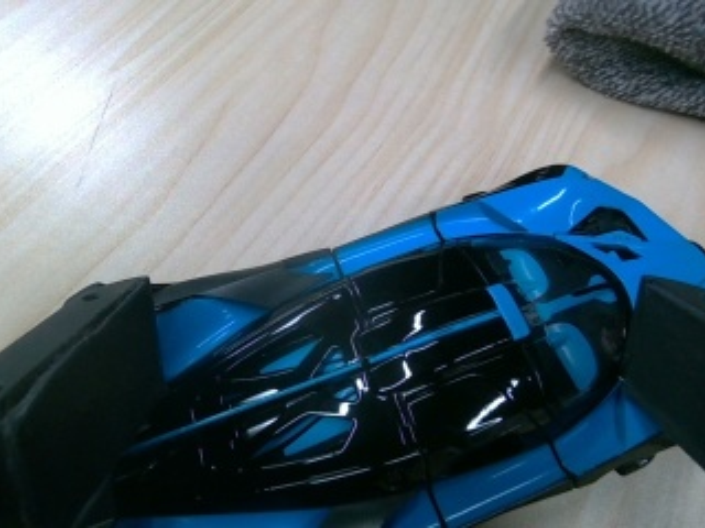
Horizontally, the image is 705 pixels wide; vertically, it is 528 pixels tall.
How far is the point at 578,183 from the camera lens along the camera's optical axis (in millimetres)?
104

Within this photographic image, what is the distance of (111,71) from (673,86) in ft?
0.63

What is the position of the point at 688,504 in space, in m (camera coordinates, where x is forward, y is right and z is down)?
(0.106, 0.074, 0.053)

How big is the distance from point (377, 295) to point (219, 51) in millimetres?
133

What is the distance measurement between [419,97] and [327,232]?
0.06 m

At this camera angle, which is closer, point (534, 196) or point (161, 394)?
point (161, 394)

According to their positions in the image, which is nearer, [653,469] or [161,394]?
[161,394]

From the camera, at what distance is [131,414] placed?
0.240ft

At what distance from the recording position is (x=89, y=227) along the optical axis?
14.0 centimetres

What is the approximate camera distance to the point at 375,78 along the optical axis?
16.8 cm

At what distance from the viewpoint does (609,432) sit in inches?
3.40

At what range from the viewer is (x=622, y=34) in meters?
0.15

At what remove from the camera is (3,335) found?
12.4 centimetres

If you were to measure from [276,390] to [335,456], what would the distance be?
0.047ft

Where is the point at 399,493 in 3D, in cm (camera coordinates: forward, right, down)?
(7.5, 0.7, 3.6)

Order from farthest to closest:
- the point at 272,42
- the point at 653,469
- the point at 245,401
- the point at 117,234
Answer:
1. the point at 272,42
2. the point at 117,234
3. the point at 653,469
4. the point at 245,401

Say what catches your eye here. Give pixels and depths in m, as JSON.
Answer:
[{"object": "toy car", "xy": [406, 372], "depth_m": 0.079}]

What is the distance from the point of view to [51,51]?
175mm
